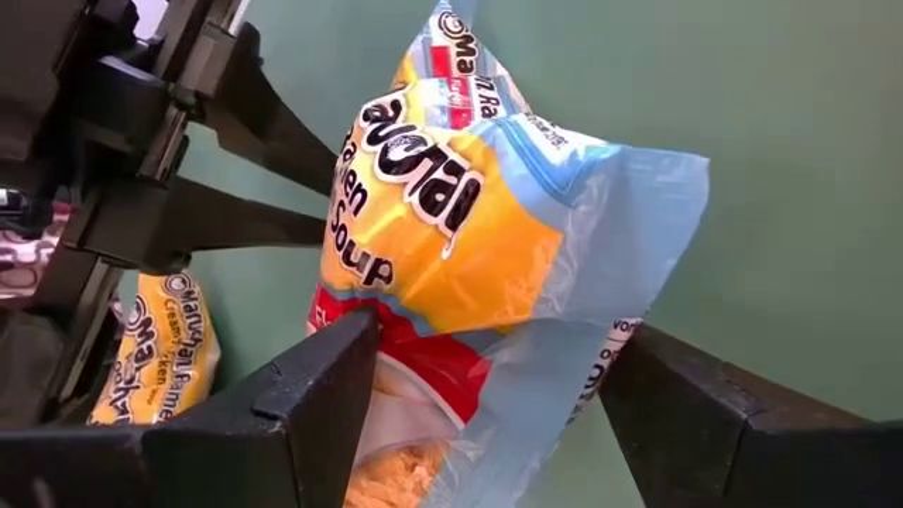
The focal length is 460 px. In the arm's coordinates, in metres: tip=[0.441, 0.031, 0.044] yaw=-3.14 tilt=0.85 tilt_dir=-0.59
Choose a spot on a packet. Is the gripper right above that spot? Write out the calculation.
Packet: pixel (512, 225)
Where the gripper would land: (493, 333)
Offset right in the image ≈ 0.018 m
Offset up in the image ≈ 0.022 m
Image right, in the arm's axes = (cos(yaw), sin(yaw)) = (cos(-3.14), sin(-3.14)) = (-1.000, -0.002)
Image up, in the arm's axes = (-sin(yaw), cos(yaw)) = (0.002, -1.000)
Move = offset right × image right + offset up × image up = 0.018 × (-1.000, -0.002) + 0.022 × (0.002, -1.000) = (-0.018, -0.022) m
New position = tip + move = (0.441, 0.031) + (-0.018, -0.022) = (0.423, 0.009) m
Length of the move = √((-0.018)² + (-0.022)²) = 0.028 m
Lined up (within 0.02 m)? 0.028 ≥ 0.02, so no
